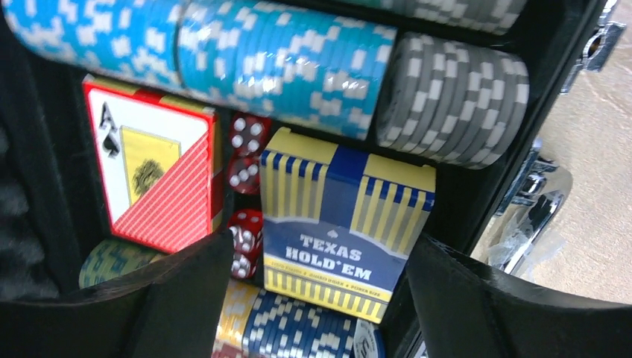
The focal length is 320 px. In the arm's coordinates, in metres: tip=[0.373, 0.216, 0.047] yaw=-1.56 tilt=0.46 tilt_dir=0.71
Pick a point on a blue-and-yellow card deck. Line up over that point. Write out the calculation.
Blue-and-yellow card deck: at (347, 199)
Going straight down, the gripper lands at: (317, 240)
Gap right in the image ~ 0.015 m
Gap up in the image ~ 0.030 m
Image right, in the arm's axes = (cos(yaw), sin(yaw)) = (cos(-1.56), sin(-1.56)) = (0.011, -1.000)
Image up, in the arm's axes = (-sin(yaw), cos(yaw)) = (1.000, 0.011)
Move = gap right * image right + gap up * image up = 0.015 * (0.011, -1.000) + 0.030 * (1.000, 0.011) = (0.030, -0.015) m
New position = tip + move = (0.373, 0.216) + (0.030, -0.015) = (0.403, 0.201) m
Distance to move = sqrt(0.030**2 + (-0.015)**2) = 0.034 m
Already lined up (within 0.02 m)? 0.034 >= 0.02, so no
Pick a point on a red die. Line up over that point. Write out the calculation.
Red die: at (242, 171)
Going straight down, the gripper lands at: (317, 240)
Gap right in the image ~ -0.037 m
Gap up in the image ~ 0.028 m
Image right, in the arm's axes = (cos(yaw), sin(yaw)) = (cos(-1.56), sin(-1.56)) = (0.011, -1.000)
Image up, in the arm's axes = (-sin(yaw), cos(yaw)) = (1.000, 0.011)
Move = gap right * image right + gap up * image up = -0.037 * (0.011, -1.000) + 0.028 * (1.000, 0.011) = (0.028, 0.037) m
New position = tip + move = (0.373, 0.216) + (0.028, 0.037) = (0.401, 0.253) m
Distance to move = sqrt(0.028**2 + 0.037**2) = 0.046 m
Already lined up (within 0.02 m)? 0.046 >= 0.02, so no
